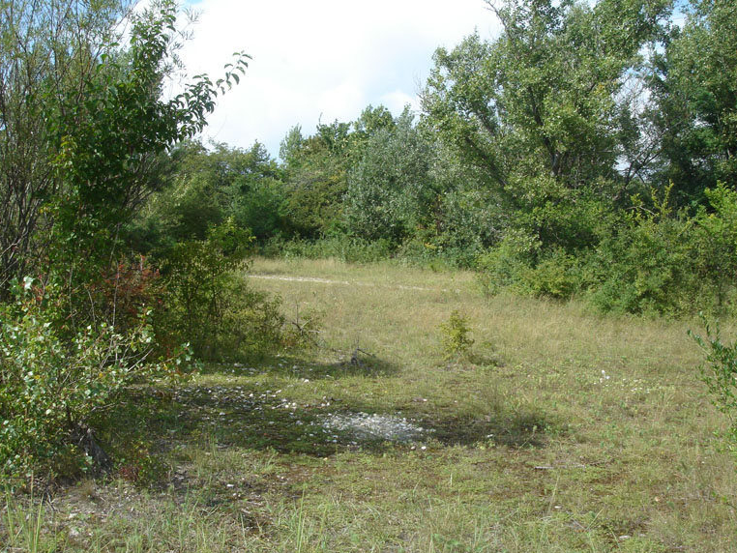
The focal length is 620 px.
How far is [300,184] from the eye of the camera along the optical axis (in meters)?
32.8

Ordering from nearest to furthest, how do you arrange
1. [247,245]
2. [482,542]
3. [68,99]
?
[482,542]
[68,99]
[247,245]

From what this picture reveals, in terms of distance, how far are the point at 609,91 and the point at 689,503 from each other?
14.9 metres

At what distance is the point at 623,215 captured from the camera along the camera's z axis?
1534 cm

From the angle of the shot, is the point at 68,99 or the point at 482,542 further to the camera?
the point at 68,99

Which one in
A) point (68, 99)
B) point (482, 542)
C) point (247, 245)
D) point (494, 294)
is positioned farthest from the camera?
point (494, 294)

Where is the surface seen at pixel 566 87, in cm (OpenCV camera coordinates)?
(534, -510, 1678)

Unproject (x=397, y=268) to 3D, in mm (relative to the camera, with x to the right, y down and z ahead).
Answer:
(1142, -317, 24086)

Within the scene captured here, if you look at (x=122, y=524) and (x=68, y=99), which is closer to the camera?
(x=122, y=524)

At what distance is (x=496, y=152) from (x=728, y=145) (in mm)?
10449

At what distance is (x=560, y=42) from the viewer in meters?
18.0

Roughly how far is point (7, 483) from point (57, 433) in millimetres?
429

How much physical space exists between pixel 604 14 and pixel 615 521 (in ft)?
60.0

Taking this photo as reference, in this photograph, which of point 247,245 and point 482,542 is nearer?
point 482,542

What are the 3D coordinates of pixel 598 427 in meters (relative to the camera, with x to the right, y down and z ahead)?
(2.50, 1.65, 6.79)

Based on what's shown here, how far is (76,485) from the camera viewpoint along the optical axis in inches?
179

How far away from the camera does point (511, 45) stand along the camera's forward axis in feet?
57.0

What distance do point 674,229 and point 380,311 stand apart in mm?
6883

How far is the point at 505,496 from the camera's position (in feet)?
15.9

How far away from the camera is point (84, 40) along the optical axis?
19.5 feet

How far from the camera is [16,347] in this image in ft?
14.2

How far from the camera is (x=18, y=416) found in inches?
168

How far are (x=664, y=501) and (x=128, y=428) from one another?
15.4 ft
